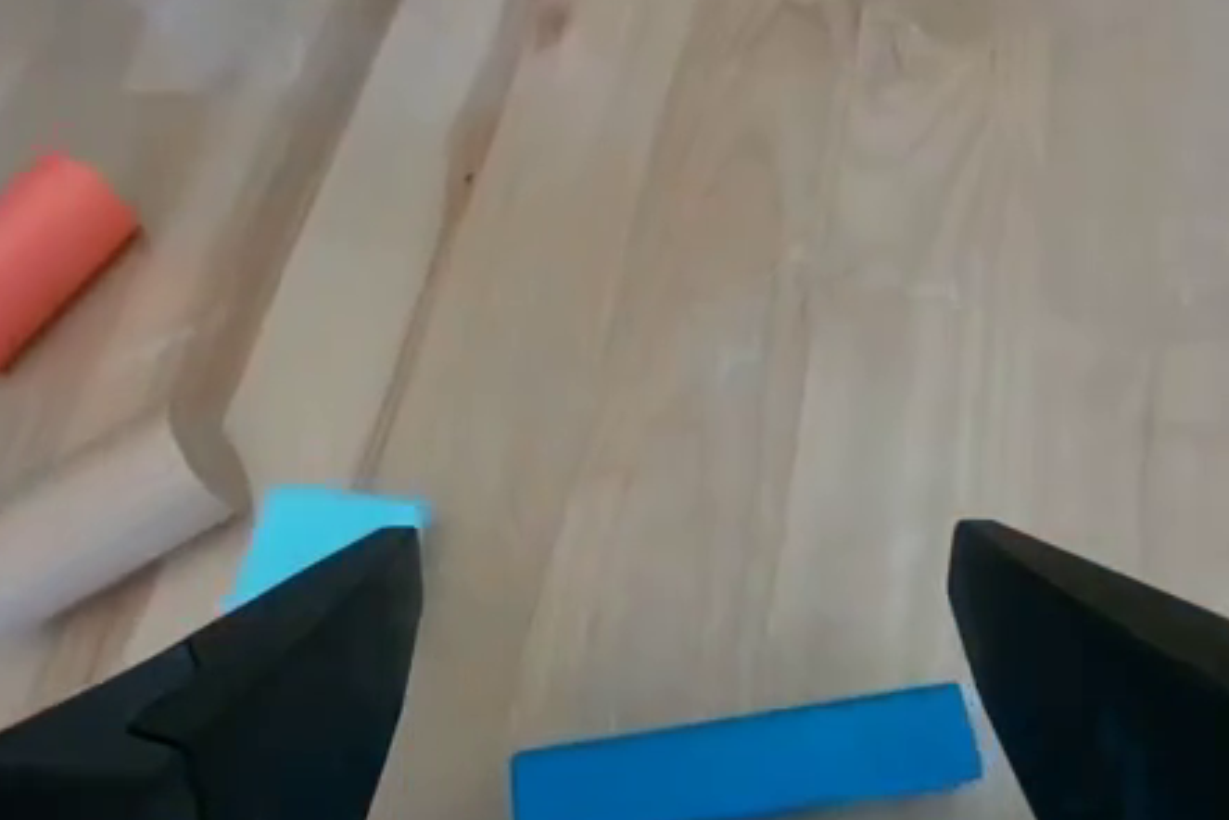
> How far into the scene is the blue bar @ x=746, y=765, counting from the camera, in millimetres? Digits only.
147
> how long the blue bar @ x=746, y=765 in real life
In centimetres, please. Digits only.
7.6
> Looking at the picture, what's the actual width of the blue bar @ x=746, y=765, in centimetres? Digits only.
1.7
